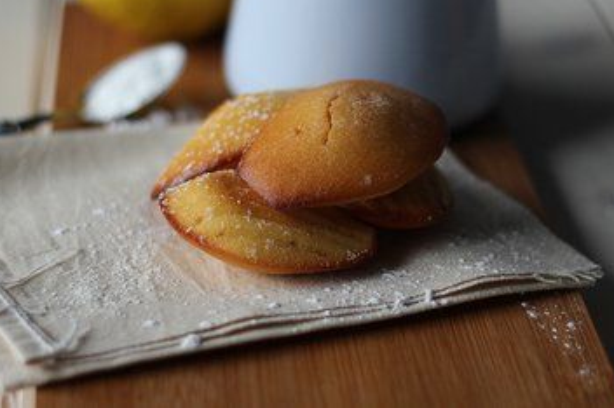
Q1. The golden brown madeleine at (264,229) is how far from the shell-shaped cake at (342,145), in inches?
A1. About 1.4 inches

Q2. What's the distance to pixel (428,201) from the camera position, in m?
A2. About 0.585 metres

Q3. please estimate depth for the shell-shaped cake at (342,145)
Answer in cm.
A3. About 55.9 centimetres

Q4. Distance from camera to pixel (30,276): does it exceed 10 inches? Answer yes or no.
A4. Yes

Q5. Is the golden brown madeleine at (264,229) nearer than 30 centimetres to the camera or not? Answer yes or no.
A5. No

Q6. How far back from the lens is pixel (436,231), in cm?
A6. About 59.2 centimetres

